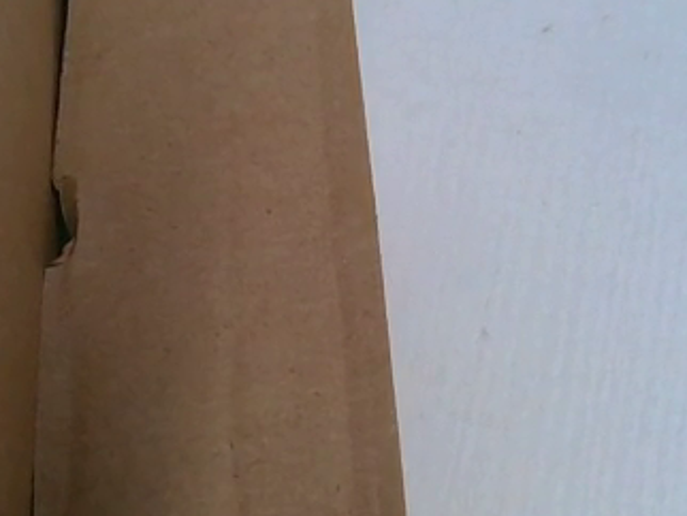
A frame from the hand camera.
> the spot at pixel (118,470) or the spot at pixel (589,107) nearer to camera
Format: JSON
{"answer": "spot at pixel (118,470)"}
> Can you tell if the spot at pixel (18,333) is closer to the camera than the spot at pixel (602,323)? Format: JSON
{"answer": true}
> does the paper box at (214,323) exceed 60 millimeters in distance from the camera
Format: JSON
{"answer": true}
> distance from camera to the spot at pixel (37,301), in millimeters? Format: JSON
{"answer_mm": 91}
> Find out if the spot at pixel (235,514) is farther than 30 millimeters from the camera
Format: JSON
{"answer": true}
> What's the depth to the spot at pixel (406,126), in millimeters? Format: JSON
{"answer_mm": 218}
